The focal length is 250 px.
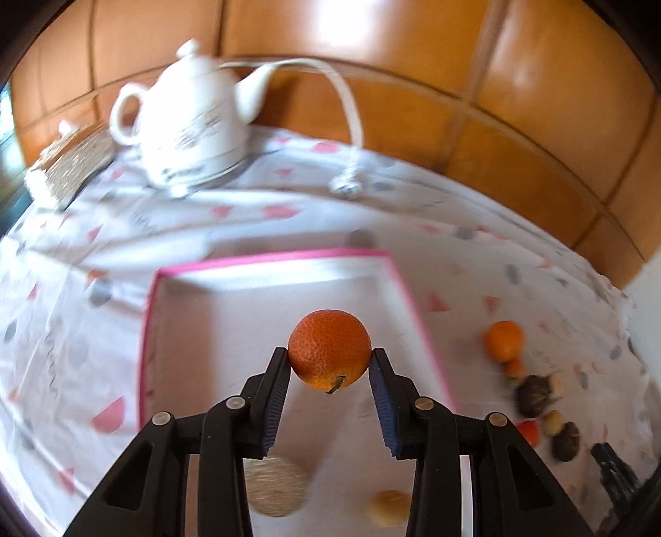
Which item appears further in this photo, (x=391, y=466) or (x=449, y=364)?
(x=449, y=364)

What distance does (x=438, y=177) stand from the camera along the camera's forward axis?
346 mm

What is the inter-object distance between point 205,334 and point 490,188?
45.5cm

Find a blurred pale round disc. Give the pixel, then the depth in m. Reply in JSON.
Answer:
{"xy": [278, 488], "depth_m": 0.096}

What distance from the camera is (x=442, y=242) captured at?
262mm

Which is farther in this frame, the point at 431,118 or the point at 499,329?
the point at 431,118

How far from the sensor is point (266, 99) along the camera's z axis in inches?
12.06

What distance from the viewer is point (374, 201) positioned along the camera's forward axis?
0.31 metres

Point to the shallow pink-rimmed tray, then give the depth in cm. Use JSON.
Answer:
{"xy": [273, 258], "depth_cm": 19.0}

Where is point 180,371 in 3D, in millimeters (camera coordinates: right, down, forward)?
(-101, 58, 146)

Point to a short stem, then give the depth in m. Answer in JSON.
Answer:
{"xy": [337, 385], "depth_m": 0.101}

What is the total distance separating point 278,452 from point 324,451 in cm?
2.8

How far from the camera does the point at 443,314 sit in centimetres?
22.0

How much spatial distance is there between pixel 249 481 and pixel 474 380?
0.19 meters

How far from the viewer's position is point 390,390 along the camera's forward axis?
8.1 cm

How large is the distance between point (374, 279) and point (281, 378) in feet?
0.48

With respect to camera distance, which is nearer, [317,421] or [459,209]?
[317,421]

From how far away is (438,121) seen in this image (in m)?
0.29

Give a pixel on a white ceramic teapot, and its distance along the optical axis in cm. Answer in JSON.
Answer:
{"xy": [194, 120], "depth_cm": 20.3}

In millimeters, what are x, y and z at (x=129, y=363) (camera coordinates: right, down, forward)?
(-152, 58, 143)

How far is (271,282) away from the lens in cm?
19.9
